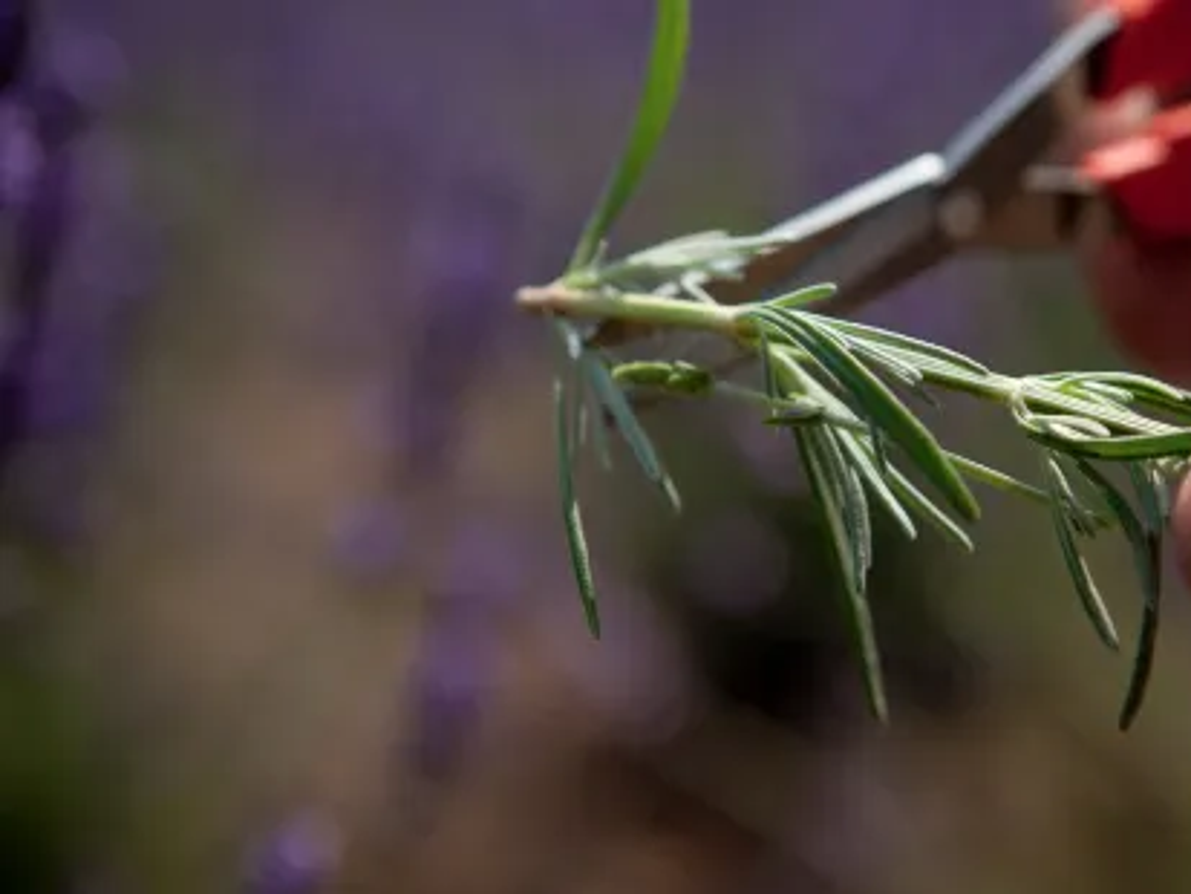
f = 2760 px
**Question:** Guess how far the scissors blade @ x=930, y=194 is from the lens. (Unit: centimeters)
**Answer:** About 25.4 centimeters from the camera.

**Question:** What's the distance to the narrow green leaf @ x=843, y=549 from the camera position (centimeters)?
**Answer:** Estimated at 18.5 centimeters.

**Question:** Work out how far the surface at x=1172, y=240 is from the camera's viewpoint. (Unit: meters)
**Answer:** The depth is 0.263 meters.

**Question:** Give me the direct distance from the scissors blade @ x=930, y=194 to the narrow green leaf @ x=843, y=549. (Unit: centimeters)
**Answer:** Just about 7.6 centimeters.

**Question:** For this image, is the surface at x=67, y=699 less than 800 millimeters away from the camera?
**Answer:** yes

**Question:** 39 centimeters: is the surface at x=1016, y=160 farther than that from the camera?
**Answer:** no

